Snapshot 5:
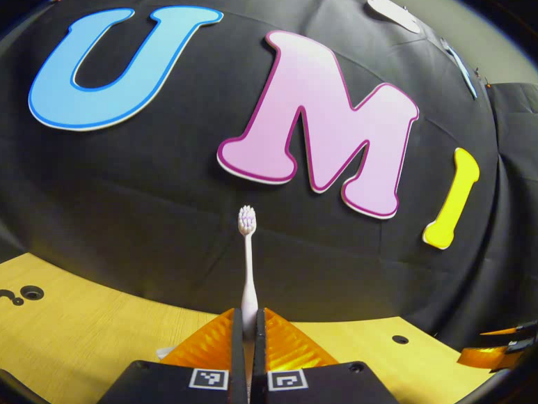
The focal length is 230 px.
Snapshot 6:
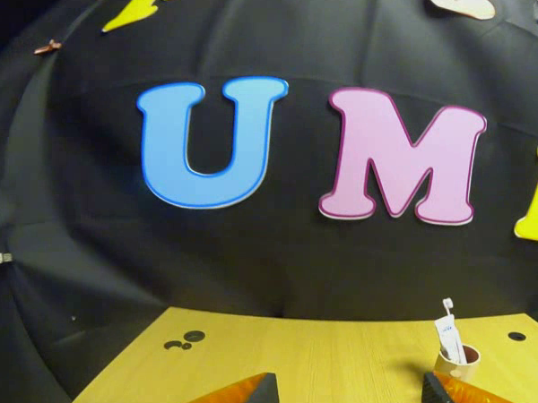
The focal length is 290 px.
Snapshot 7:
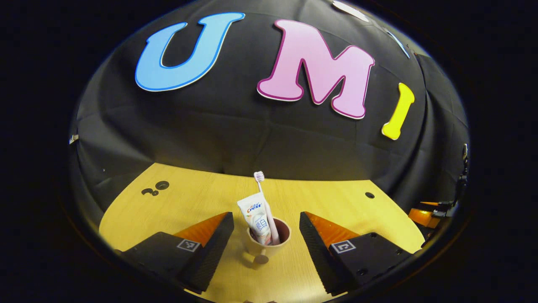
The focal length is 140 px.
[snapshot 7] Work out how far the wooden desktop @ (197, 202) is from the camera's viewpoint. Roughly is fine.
Along the camera's viewing axis, the wooden desktop @ (197, 202) is 13 in out.

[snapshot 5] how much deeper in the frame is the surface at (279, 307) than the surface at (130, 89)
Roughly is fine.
The depth of the surface at (279, 307) minus the depth of the surface at (130, 89) comes out to 7 in.

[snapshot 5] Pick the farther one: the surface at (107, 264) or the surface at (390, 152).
Given the surface at (107, 264) and the surface at (390, 152), the farther one from the lens is the surface at (390, 152).

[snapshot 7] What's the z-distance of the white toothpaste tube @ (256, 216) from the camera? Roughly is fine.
In camera coordinates, the white toothpaste tube @ (256, 216) has a depth of 7 in.

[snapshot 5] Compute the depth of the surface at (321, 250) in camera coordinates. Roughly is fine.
The surface at (321, 250) is at a depth of 16 in.

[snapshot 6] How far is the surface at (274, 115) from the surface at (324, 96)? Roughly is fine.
Going straight from the surface at (274, 115) to the surface at (324, 96) covers 4 in.

